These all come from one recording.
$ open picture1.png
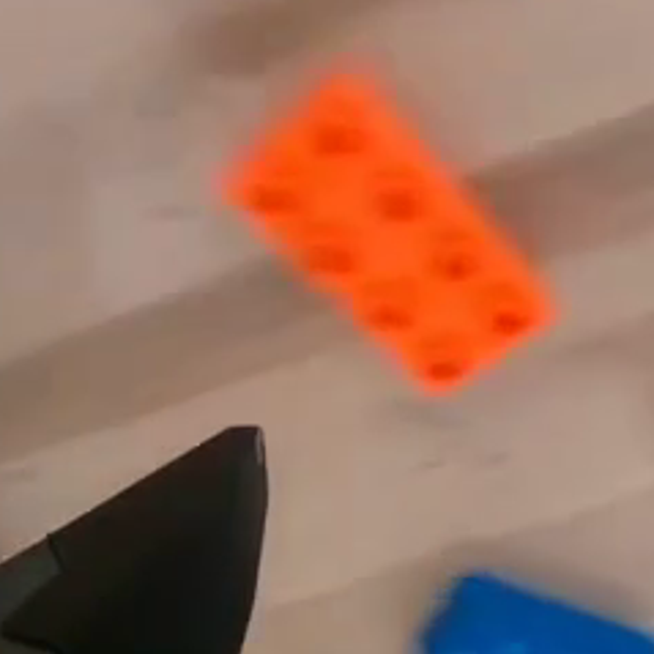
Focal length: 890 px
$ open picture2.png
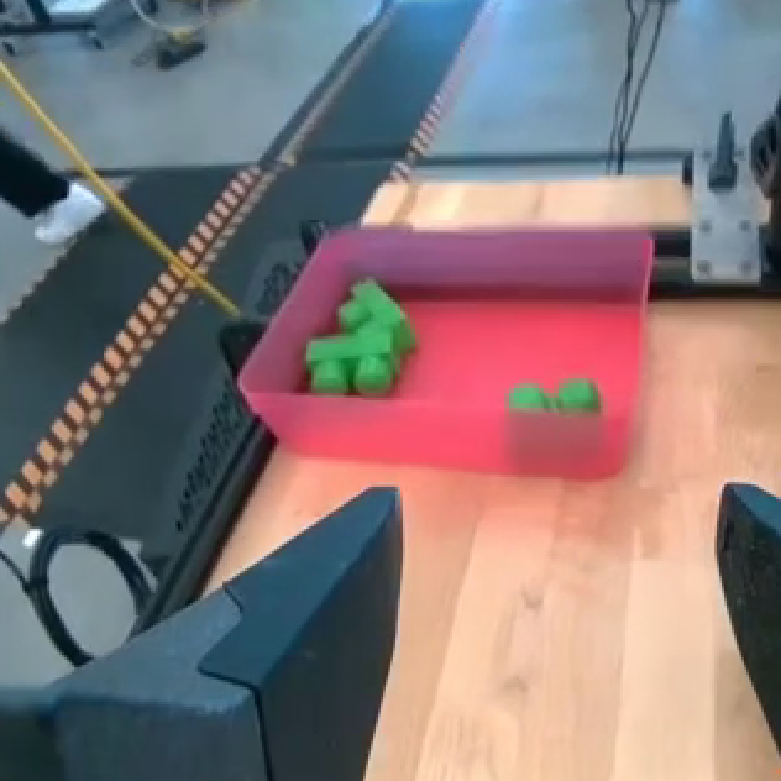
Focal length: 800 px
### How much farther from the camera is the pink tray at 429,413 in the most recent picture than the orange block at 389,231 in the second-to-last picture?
31.0 cm

